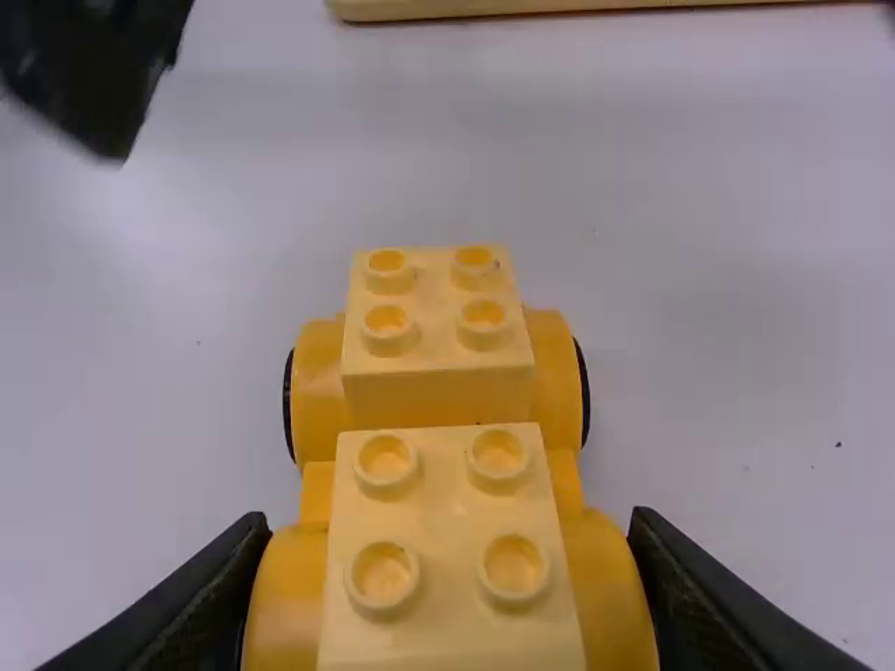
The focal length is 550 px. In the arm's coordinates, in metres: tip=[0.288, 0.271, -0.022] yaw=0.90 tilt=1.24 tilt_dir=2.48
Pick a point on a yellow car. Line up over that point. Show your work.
Yellow car: pixel (435, 400)
Going straight down, the gripper lands at: (453, 542)
Offset right in the picture ≈ -0.002 m
Offset up in the picture ≈ 0.019 m
Picture right, in the arm's axes = (cos(yaw), sin(yaw)) = (cos(0.90), sin(0.90)) = (0.622, 0.783)
Picture up, in the arm's axes = (-sin(yaw), cos(yaw)) = (-0.783, 0.622)
Move = offset right × picture right + offset up × picture up = -0.002 × (0.622, 0.783) + 0.019 × (-0.783, 0.622) = (-0.016, 0.010) m
New position = tip + move = (0.288, 0.271) + (-0.016, 0.010) = (0.272, 0.281) m
Length of the move = √((-0.016)² + 0.010²) = 0.019 m
Lined up before the move (within 0.02 m)? 0.019 < 0.02, so yes
